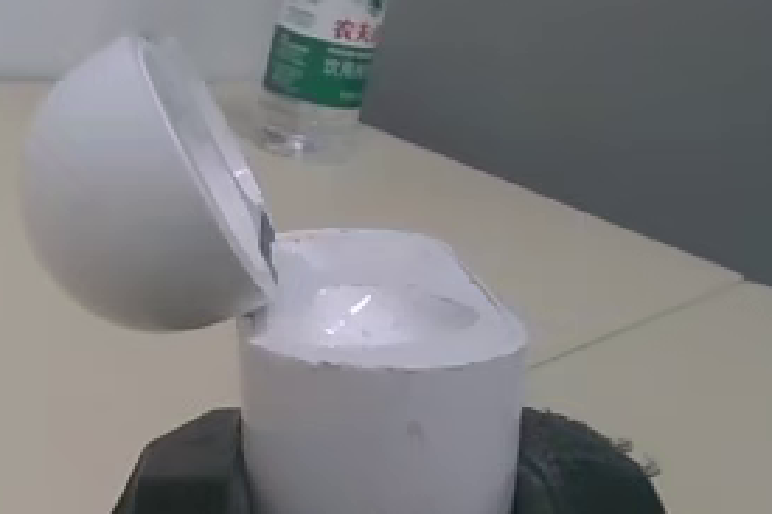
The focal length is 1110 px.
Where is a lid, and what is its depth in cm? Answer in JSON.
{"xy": [144, 209], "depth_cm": 7.5}
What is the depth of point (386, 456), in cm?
7.3
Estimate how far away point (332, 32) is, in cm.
68.0
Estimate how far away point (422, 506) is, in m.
0.074
